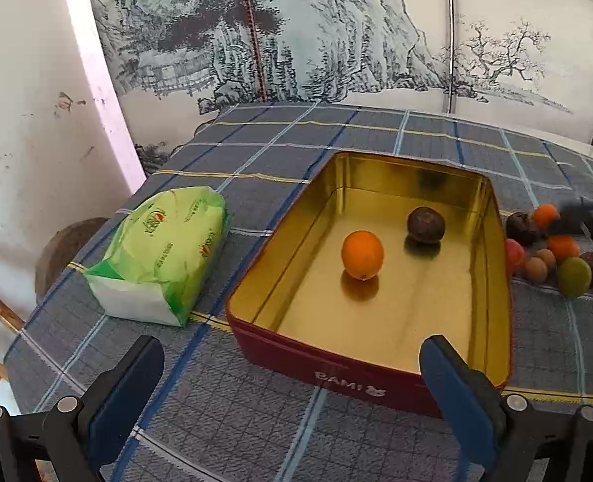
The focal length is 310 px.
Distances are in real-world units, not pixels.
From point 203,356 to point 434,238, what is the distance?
22.3 cm

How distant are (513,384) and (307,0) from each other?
2.624 ft

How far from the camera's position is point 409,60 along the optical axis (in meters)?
0.633

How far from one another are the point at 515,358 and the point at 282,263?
20.7 cm

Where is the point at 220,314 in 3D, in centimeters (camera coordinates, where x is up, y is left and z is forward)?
(-6.0, 6.3, 24.1)

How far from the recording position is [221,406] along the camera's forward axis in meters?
0.180

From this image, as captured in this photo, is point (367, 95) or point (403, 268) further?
point (367, 95)

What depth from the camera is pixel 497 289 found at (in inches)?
7.70

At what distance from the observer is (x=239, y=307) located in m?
0.200

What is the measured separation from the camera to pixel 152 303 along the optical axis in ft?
0.703

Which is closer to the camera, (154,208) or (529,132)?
(154,208)

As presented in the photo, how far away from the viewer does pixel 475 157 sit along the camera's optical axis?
1.353ft

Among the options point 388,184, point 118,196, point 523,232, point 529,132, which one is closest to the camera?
point 523,232

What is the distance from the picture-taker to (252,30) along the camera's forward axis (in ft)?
2.088

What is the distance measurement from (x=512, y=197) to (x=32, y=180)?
3.535 ft

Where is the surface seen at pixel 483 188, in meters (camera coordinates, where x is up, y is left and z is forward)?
(0.056, -0.197, 0.279)

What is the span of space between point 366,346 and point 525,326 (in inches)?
5.44

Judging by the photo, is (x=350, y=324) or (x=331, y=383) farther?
(x=350, y=324)

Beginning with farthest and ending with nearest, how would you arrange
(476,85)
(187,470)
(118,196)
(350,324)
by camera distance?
1. (118,196)
2. (476,85)
3. (350,324)
4. (187,470)

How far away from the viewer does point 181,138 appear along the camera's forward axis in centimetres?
88.2

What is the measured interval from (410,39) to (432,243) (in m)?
0.606

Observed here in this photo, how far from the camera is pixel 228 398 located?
0.607 feet

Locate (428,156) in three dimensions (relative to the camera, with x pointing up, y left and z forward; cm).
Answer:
(12.7, -19.8, 41.8)
